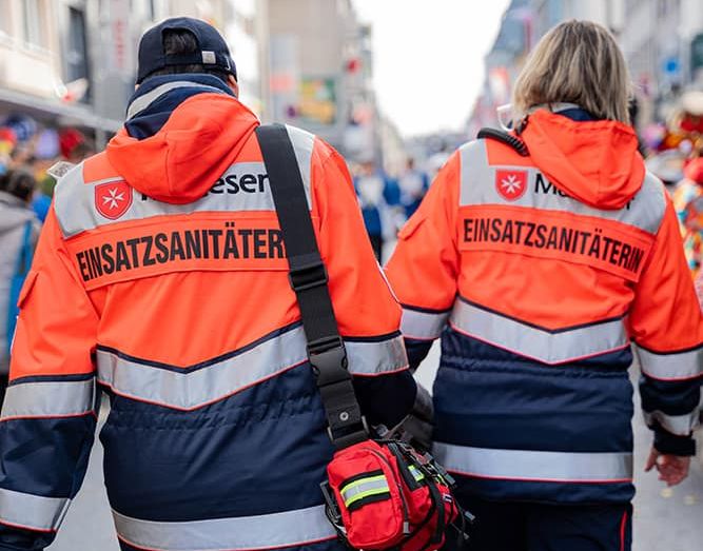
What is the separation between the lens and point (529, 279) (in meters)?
2.70

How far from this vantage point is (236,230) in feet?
6.93

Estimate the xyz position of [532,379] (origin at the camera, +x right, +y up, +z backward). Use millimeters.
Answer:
(471, -271, -2648)

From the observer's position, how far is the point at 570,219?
8.92 ft

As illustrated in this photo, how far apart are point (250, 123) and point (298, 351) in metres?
0.50

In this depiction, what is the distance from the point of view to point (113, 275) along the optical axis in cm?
211

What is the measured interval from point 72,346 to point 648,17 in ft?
131

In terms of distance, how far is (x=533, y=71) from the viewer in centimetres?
294

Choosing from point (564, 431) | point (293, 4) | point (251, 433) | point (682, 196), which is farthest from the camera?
point (293, 4)

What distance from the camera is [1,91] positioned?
15.6 metres

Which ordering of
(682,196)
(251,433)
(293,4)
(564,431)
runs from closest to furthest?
(251,433), (564,431), (682,196), (293,4)

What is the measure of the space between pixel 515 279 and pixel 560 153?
1.18 feet

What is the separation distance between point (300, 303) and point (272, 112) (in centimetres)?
5047

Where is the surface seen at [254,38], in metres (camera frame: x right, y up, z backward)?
(-4.60, 11.26, -48.34)

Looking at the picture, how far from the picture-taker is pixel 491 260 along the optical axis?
2.74m

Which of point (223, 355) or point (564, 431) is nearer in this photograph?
point (223, 355)

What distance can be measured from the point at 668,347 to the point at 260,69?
49173 mm

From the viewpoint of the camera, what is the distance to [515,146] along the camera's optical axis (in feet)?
9.12

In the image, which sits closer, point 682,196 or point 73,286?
point 73,286

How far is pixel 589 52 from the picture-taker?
9.42 feet

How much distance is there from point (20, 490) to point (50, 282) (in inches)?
16.9

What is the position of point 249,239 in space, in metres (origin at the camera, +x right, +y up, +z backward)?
(-0.21, 0.07, -2.11)

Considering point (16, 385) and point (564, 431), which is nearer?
point (16, 385)
